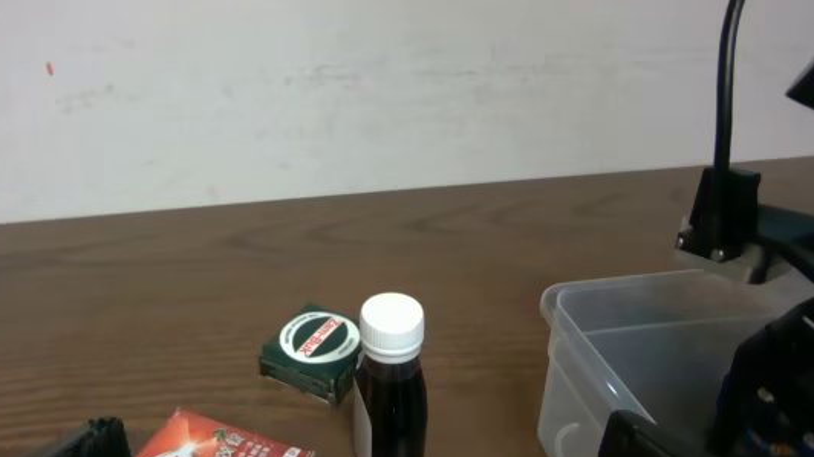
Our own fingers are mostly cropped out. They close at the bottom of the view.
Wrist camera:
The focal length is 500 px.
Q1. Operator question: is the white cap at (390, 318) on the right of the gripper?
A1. Yes

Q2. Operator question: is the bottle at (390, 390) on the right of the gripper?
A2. Yes

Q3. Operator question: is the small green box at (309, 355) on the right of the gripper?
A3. No

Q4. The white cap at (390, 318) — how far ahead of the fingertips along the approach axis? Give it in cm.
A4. 12.1cm

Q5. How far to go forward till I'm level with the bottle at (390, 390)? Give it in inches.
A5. 4.5in

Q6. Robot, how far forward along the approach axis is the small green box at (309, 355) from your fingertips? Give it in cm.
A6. 20.3cm

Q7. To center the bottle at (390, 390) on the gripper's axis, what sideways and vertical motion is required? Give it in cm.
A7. Right by 1.9cm; down by 8.5cm

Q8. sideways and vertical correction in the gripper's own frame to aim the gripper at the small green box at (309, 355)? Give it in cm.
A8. Left by 2.9cm; down by 13.0cm

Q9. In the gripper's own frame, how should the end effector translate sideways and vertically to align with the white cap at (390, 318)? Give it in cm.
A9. Right by 1.8cm; down by 4.9cm

